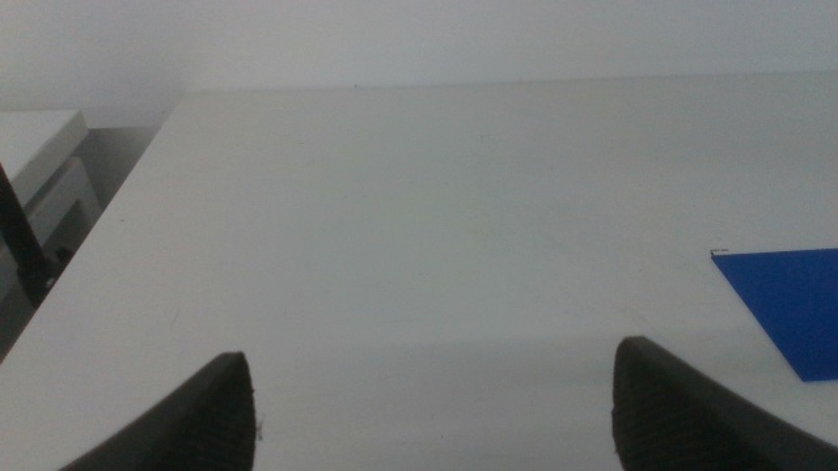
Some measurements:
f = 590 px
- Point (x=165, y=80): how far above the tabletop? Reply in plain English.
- Its height is 2.1 cm.
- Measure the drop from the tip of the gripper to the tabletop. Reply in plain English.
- The drop is 12.8 cm.
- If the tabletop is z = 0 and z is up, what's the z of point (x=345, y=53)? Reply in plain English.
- Its height is 4.1 cm.
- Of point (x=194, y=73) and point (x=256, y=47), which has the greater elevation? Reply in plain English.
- Point (x=256, y=47) is higher.
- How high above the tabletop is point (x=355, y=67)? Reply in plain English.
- It's 2.8 cm up.
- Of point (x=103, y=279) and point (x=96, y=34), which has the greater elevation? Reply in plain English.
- It's point (x=96, y=34).
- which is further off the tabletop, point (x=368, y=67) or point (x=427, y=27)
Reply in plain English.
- Point (x=427, y=27) is higher.
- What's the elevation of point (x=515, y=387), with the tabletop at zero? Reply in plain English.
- It's 0.0 cm up.
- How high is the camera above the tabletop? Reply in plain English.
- The camera is at 22.0 cm.
